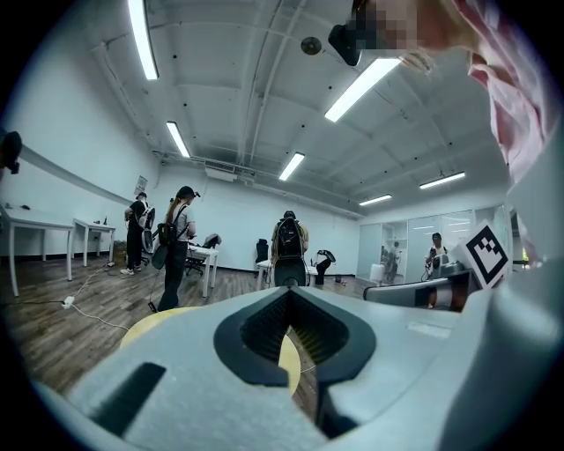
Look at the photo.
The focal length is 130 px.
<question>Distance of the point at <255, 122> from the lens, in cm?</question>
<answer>235</answer>
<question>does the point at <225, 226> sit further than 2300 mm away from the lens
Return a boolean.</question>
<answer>true</answer>
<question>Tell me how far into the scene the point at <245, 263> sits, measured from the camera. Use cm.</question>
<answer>382</answer>
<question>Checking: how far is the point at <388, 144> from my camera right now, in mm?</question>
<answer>2305</answer>
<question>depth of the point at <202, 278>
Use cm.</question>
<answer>251</answer>
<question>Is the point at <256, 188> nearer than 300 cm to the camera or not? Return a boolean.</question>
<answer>false</answer>
